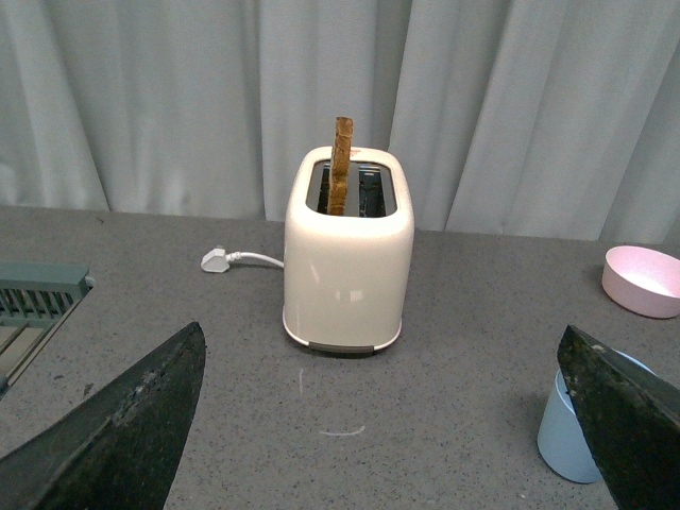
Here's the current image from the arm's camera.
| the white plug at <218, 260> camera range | 59 centimeters |
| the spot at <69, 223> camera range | 69 centimeters |
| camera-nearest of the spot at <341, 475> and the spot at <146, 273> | The spot at <341, 475> |
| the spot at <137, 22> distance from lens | 57 centimeters |
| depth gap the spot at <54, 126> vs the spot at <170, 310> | 12 centimeters |
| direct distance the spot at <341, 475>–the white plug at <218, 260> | 34 centimeters |
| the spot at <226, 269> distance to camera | 60 centimeters |
